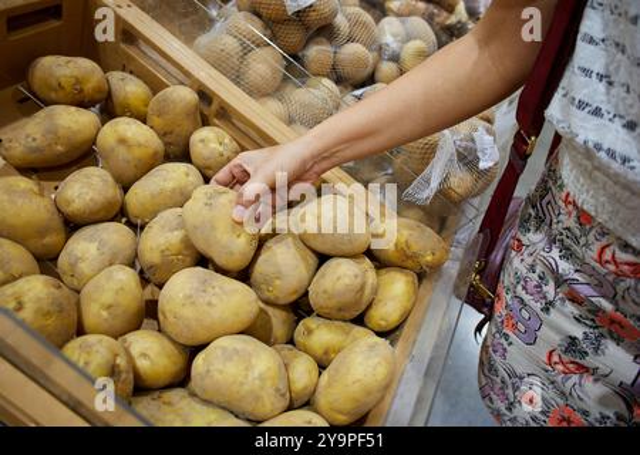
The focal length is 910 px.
In the actual world, pixel <347, 137> is how far from the mesh bag of potato at <451, 164>? I need it in inches. Answer: 7.9 inches
What is the distance between the camera and pixel <521, 241>? I need it in inches. Answer: 37.6 inches
Tell me if the potato at <182, 410> is nearer to the camera than 18 inches. Answer: Nope
Compute the depth of the mesh bag of potato at <451, 164> in camera coordinates. I need it in inches. Answer: 43.2 inches
Camera-to-pixel <347, 137> range? I need it in inches. Answer: 37.3 inches
Tell me the distance between the camera and pixel <616, 124>. I need it in inches. Answer: 31.6 inches
Estimate the distance that separates the potato at <182, 410> and pixel <521, 241>. I need it in inches. Answer: 15.4 inches
